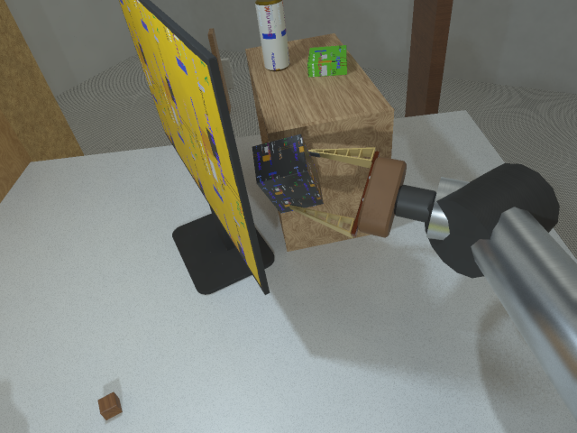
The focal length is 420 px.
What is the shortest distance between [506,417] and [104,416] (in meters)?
0.593

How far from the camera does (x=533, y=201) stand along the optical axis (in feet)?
1.667

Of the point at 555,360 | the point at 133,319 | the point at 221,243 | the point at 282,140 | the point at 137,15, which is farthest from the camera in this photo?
the point at 221,243

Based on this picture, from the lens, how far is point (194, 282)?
0.835 meters

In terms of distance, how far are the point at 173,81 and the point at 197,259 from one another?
1.296 ft

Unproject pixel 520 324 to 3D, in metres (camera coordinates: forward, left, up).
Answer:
(0.418, -0.229, -0.106)

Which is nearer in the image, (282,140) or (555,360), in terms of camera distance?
(555,360)

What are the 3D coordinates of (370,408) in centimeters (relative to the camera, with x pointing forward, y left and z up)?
(62.7, -12.2, -28.4)

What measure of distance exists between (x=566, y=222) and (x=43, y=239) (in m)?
2.102

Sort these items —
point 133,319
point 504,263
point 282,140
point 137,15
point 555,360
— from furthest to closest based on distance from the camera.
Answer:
point 133,319 → point 137,15 → point 282,140 → point 504,263 → point 555,360

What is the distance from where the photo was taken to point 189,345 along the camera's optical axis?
0.741m

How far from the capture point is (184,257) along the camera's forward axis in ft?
2.920

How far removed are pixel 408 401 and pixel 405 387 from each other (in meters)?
0.022

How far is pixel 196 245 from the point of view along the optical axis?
912 mm

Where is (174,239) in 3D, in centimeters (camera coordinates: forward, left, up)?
(93.5, 25.2, -5.1)

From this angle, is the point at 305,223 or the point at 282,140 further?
the point at 305,223

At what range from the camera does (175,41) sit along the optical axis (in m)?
0.487

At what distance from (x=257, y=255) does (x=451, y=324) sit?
0.374 metres

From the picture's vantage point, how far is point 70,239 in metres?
0.990

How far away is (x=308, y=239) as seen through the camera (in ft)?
2.853

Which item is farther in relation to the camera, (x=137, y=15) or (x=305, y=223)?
(x=305, y=223)

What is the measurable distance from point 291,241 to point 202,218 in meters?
0.238

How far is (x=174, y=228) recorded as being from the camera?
97.7cm
